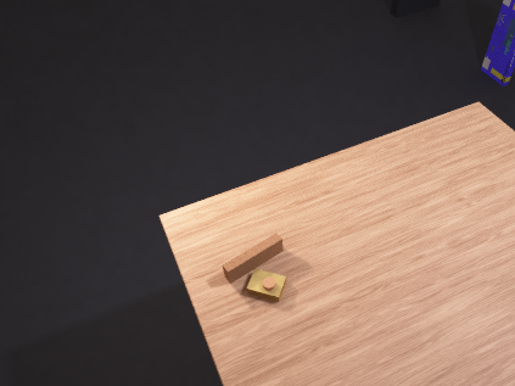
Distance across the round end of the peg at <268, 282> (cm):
2.6 cm
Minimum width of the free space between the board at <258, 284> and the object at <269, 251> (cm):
1.0 cm
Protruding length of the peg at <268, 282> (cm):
1.0 cm
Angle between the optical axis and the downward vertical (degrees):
42 deg
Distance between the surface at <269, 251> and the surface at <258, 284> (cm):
8.0 cm
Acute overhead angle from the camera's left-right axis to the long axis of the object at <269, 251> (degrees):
34 deg
